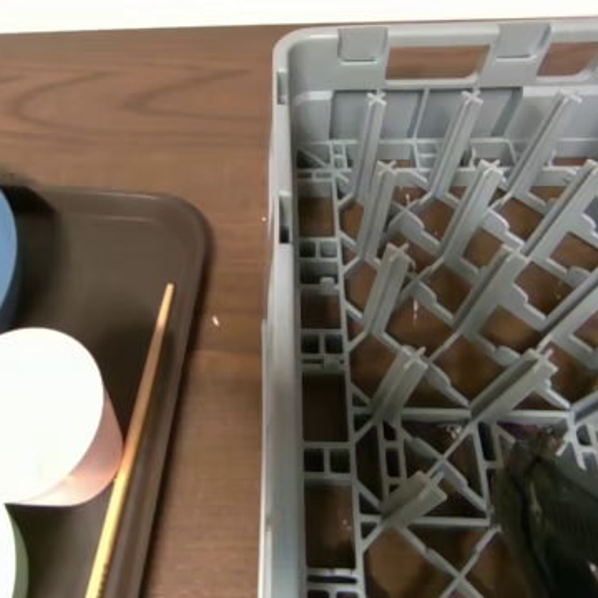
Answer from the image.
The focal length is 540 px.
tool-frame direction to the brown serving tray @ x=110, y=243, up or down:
Down.
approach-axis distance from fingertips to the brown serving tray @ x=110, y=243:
288 millimeters.
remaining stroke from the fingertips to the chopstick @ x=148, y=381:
196 millimeters.
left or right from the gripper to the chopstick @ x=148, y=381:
Left.
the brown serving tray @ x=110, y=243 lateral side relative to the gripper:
Left.
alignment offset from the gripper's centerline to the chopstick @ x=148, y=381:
47 millimeters left, 106 millimeters down.
